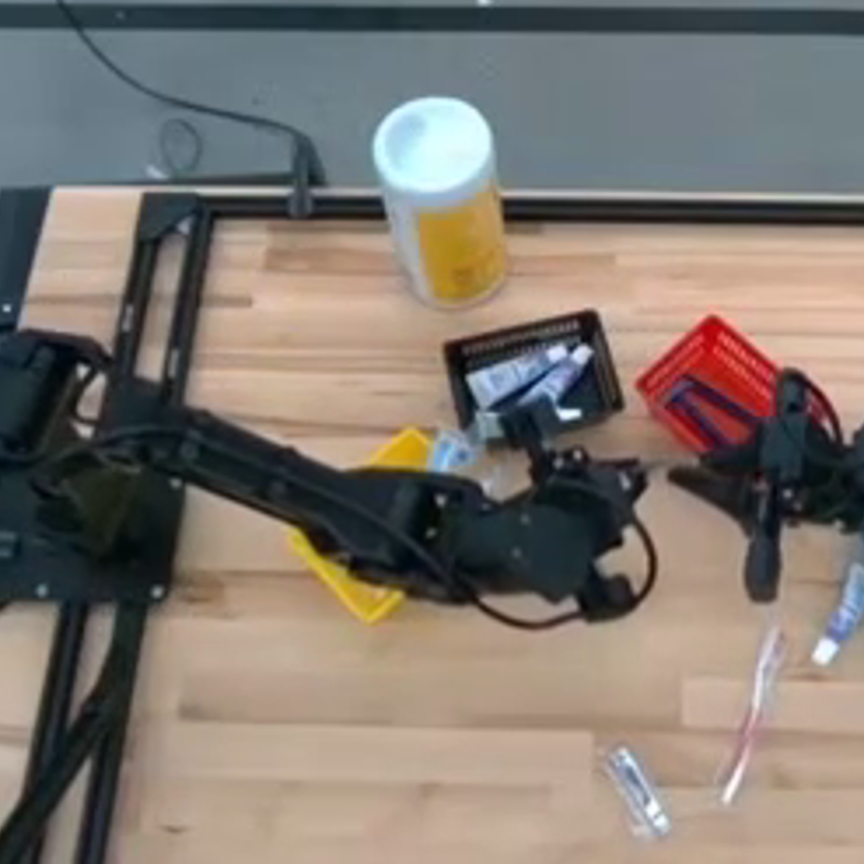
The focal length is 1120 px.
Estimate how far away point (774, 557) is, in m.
0.815
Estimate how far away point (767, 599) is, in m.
0.836
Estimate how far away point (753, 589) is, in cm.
82.3
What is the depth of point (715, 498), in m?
0.886
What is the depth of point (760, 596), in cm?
83.3
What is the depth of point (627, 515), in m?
0.809
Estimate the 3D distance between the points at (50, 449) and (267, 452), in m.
0.126
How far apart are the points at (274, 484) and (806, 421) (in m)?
0.370
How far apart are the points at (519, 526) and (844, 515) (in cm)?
26.0
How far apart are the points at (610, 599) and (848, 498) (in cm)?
19.4
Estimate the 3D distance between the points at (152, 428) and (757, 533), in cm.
42.3
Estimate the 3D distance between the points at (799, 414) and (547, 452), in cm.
19.8
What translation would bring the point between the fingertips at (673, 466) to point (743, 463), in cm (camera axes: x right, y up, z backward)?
5.4, 0.4, 1.5
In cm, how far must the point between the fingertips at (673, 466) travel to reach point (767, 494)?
8.1
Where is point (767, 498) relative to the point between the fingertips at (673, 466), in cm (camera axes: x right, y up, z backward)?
7.0, -2.1, 3.7
